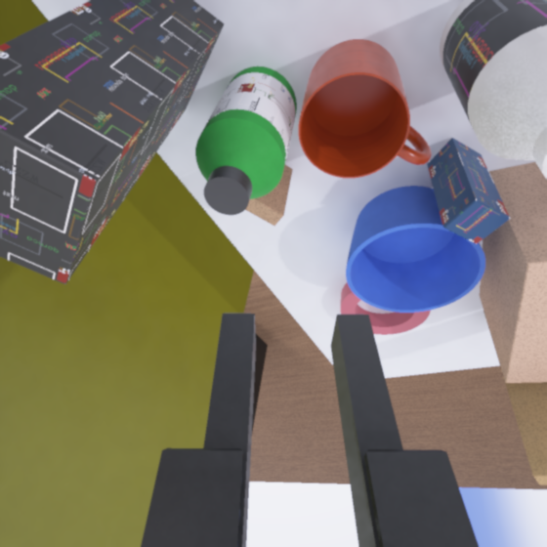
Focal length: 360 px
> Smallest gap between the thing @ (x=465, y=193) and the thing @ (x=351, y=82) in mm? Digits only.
25
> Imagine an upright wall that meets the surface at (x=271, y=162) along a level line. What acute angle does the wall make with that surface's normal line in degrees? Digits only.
54
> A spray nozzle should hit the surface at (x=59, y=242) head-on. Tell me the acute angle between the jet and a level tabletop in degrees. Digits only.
90
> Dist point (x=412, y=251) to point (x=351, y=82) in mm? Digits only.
204
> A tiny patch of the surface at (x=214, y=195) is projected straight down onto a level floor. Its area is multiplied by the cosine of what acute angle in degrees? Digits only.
0
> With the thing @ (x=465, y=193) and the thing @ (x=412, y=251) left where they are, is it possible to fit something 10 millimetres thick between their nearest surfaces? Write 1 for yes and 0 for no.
0
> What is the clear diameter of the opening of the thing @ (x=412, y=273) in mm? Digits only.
119
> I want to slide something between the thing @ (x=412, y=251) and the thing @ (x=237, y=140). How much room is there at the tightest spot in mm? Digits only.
105
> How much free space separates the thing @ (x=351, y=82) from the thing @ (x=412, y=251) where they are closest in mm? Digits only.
47
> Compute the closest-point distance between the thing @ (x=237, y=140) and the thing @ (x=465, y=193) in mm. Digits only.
133
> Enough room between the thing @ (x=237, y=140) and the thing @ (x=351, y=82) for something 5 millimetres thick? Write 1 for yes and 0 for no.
1
